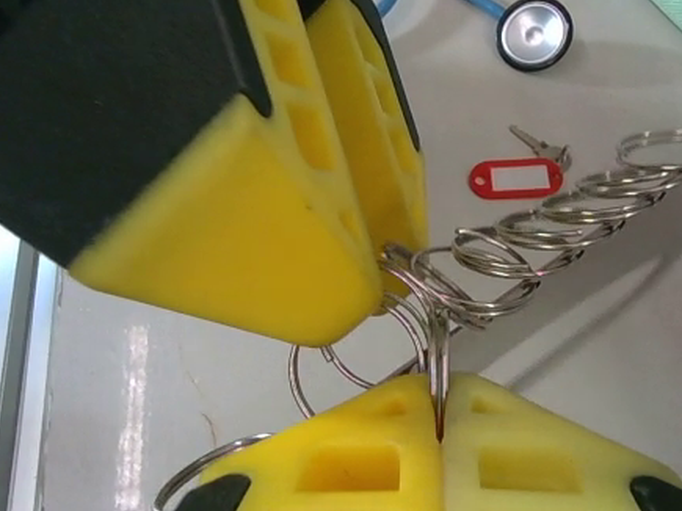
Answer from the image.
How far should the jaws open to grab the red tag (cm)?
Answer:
The red tag measures 2.1 cm across.
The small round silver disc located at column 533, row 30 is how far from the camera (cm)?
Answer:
The small round silver disc located at column 533, row 30 is at a depth of 36.4 cm.
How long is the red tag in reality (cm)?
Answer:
Judging from the image, the red tag is about 4.8 cm long.
